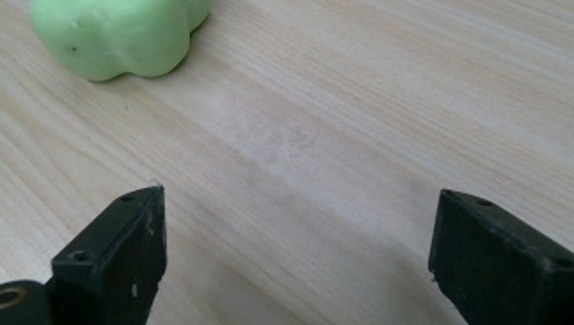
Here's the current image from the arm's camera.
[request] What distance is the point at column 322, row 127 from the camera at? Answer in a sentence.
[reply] The range from the camera to the point at column 322, row 127 is 13.7 cm.
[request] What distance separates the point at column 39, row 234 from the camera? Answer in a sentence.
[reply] Relative to the camera, the point at column 39, row 234 sits at a depth of 12.3 cm.
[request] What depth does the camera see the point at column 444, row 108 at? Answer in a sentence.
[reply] The distance between the lens and the point at column 444, row 108 is 13.8 cm.
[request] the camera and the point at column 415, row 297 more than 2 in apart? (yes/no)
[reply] Yes.
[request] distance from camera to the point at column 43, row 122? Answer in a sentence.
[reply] In this image, the depth of the point at column 43, row 122 is roughly 14.3 cm.
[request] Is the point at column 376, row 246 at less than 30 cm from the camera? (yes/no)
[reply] Yes.
